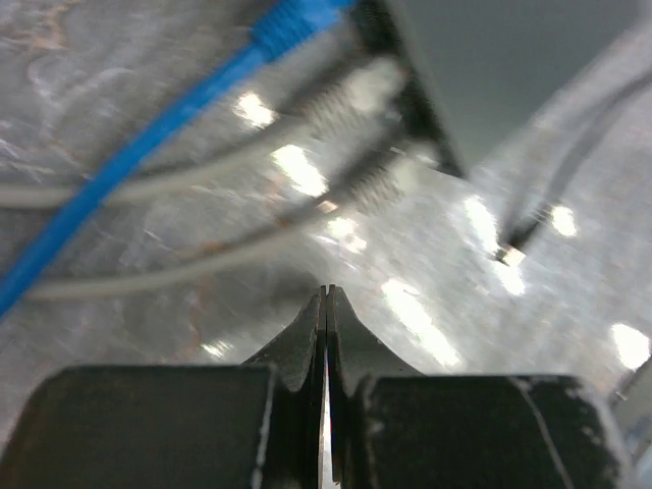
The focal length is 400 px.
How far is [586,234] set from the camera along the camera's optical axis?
0.757ft

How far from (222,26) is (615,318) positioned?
12.00 inches

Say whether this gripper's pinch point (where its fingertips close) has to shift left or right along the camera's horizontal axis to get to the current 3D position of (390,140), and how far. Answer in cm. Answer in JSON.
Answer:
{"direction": "right", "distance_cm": 2.4}

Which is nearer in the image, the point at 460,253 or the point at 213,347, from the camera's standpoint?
the point at 213,347

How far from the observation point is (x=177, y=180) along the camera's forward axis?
120 millimetres

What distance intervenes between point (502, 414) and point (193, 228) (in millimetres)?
112

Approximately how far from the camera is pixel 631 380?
317 mm

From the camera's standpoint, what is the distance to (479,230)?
7.39 inches

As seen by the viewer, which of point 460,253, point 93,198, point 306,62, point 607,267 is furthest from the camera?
point 607,267

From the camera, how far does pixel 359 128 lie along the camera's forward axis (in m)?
0.143

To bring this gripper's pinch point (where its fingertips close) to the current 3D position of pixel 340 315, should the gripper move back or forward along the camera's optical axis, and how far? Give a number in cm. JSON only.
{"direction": "back", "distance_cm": 3.4}

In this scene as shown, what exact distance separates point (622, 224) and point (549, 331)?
0.269 feet

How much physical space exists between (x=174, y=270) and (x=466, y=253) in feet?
0.422

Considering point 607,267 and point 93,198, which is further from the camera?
point 607,267

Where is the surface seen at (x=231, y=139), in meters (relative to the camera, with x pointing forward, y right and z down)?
(0.124, -0.031, -0.033)

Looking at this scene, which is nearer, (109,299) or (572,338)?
(109,299)

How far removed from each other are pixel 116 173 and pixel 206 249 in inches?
1.46

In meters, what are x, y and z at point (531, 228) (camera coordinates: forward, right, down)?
(0.205, 0.103, -0.009)

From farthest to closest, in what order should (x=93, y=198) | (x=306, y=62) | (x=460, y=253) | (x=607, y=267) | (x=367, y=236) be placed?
(x=607, y=267)
(x=460, y=253)
(x=367, y=236)
(x=306, y=62)
(x=93, y=198)

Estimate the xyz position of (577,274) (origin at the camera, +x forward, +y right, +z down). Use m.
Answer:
(0.238, 0.147, 0.017)

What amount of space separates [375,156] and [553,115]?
102 mm

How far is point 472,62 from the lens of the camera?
11.8 centimetres

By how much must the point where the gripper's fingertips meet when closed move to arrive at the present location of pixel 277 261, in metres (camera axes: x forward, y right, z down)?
(-0.006, -0.018, -0.013)

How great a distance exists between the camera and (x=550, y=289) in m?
0.229

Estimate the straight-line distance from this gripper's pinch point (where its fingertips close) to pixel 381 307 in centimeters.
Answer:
3.4

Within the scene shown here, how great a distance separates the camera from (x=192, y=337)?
13.6cm

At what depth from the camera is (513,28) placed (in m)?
0.122
